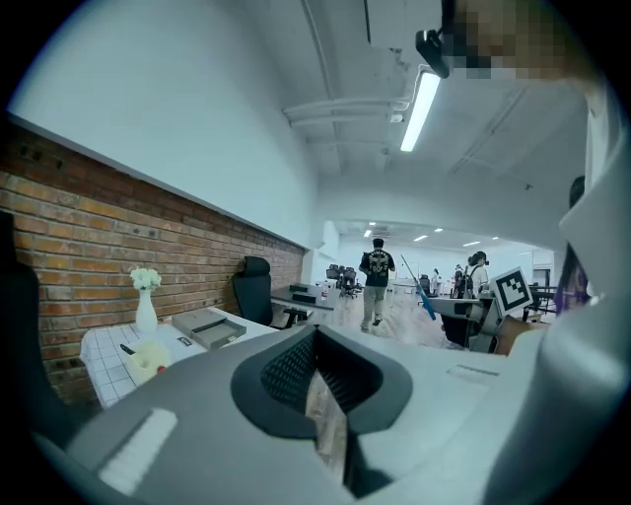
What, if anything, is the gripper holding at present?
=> Nothing; it appears empty.
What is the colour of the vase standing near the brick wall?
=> The vase is white.
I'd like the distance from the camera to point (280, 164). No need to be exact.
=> roughly 5 ft
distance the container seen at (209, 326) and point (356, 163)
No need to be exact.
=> roughly 11 ft
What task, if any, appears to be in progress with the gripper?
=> No clear task is evident.
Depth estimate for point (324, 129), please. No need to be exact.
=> roughly 6 ft
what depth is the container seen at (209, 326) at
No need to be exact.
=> roughly 2 ft
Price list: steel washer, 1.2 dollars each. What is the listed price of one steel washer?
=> The listed price of one steel washer is 1.2 dollars.
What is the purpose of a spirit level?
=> A spirit level is used to check whether a surface is perfectly horizontal or vertical.
